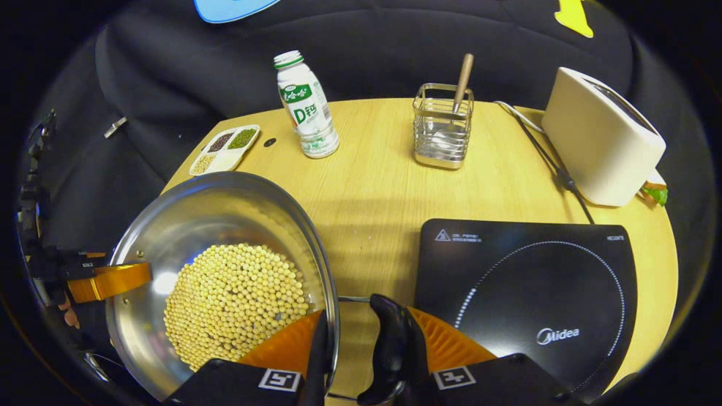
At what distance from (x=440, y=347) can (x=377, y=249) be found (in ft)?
0.609

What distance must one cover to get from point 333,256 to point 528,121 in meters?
0.461

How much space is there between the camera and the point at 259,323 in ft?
0.547

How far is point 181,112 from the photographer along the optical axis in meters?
0.537

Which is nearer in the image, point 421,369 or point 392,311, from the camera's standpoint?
point 421,369

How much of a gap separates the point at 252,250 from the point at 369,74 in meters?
0.559

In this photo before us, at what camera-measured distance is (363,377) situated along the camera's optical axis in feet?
0.558

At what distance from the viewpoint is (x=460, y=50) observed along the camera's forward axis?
43.4 centimetres

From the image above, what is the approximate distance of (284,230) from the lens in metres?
0.192

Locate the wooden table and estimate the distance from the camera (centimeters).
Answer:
[369,189], 33.2 centimeters

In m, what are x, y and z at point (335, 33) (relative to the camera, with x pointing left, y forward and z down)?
(0.064, 0.434, -0.473)

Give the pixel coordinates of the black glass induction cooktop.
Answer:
(530, 292)

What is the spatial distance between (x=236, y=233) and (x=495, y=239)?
0.833 feet

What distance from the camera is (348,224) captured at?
0.300 metres

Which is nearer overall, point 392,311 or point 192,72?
point 392,311

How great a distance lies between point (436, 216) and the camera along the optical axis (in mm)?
283

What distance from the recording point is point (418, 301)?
17.3 centimetres

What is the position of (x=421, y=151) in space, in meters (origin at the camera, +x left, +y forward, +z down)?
(-0.087, 0.323, -0.084)
